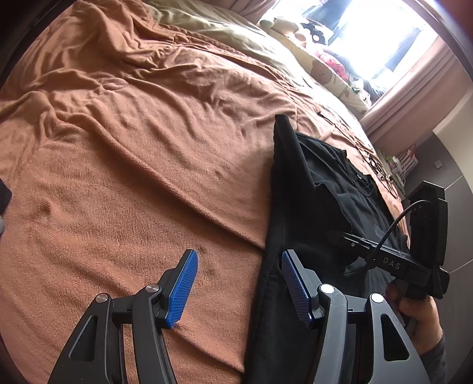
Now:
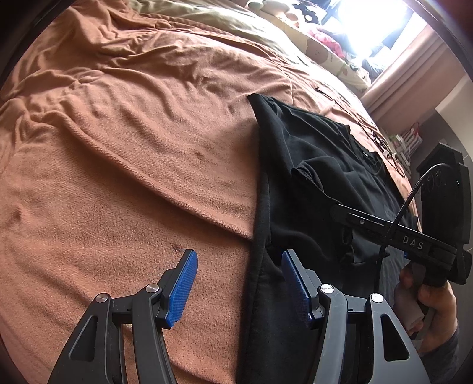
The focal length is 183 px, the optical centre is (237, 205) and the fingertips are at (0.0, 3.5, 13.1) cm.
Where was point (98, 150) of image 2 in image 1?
[134, 160]
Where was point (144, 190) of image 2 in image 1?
[176, 200]
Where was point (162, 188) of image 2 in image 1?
[191, 200]
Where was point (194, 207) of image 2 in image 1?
[217, 217]
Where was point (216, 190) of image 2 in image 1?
[232, 205]
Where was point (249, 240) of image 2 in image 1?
[259, 248]
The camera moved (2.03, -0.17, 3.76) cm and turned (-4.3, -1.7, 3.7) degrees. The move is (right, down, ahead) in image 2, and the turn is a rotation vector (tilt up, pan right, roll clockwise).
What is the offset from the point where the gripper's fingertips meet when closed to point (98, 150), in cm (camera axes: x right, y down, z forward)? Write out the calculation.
Same point in image 1: (134, 160)
Lens distortion: too large to triangulate
Depth by eye ≈ 12.4 cm
Right of the camera ≈ -12.5 cm
Down from the camera ≈ -5.0 cm
From the fingertips = (right, down, depth) - fingertips = (-12.5, -5.0, 12.4) - (0.0, 3.5, 13.1) = (-12.5, -8.5, -0.7) cm
Between the fingers? no
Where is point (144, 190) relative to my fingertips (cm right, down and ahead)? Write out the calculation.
Same point in image 1: (176, 200)
Lens distortion: too large to triangulate
Depth by eye ≈ 14.1 cm
Right of the camera ≈ -7.9 cm
Down from the camera ≈ -1.3 cm
From the fingertips = (right, down, depth) - fingertips = (-7.9, -1.3, 14.1) - (0.0, 3.5, 13.1) = (-7.9, -4.8, 1.0) cm
Between the fingers? no
